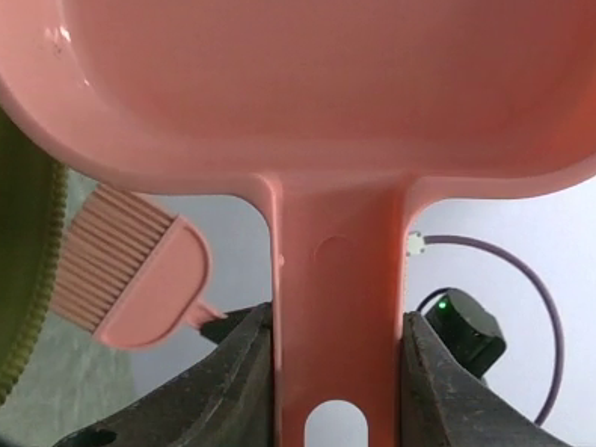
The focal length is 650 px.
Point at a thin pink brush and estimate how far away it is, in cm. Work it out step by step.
Location: (135, 268)
Edge pixels: (106, 343), (175, 216)
Size in the image = sqrt((175 - 106)^2 + (343 - 216)^2) = 145 px
Actual size: about 11.4 cm
Depth = focal length * actual size / size in the image = 650 * 11.4 / 145 = 51.1 cm
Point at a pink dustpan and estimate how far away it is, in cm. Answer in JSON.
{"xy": [347, 49], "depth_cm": 13.9}
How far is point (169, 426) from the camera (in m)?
0.080
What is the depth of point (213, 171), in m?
0.123
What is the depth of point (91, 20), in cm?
13.8
